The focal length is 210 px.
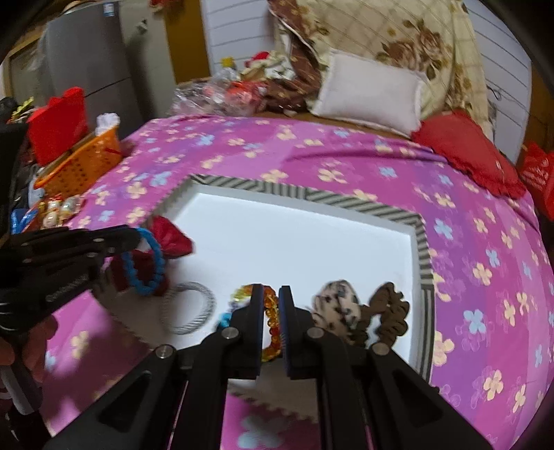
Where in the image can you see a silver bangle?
(188, 306)

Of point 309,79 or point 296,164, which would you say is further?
point 309,79

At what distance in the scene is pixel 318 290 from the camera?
0.645 feet

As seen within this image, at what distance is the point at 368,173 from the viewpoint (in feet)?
1.10

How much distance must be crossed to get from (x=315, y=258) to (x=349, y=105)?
66.8cm

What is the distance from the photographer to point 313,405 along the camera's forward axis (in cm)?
12.5

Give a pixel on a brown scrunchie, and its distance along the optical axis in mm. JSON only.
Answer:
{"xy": [389, 311], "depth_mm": 152}

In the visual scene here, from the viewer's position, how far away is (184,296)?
0.20 m

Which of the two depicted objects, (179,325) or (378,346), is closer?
(378,346)

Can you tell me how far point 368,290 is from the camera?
19.0 centimetres

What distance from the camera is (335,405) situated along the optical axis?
40mm

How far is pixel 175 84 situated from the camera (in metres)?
1.09

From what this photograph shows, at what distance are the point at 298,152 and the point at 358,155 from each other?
0.12 meters

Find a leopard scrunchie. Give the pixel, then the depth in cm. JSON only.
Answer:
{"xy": [337, 305], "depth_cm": 13.4}

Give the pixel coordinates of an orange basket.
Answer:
(80, 162)

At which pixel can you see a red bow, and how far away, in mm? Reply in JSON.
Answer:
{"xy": [171, 237], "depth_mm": 239}

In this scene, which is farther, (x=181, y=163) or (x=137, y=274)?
(x=181, y=163)

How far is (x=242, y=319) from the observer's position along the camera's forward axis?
8.8cm

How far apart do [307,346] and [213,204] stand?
262mm

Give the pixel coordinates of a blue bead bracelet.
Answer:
(149,262)

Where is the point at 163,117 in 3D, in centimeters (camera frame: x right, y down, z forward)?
(-83.0, -95.4, 135.4)

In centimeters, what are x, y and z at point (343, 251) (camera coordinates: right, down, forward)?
(8.5, 1.7, 22.4)

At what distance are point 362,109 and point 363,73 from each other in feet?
0.62
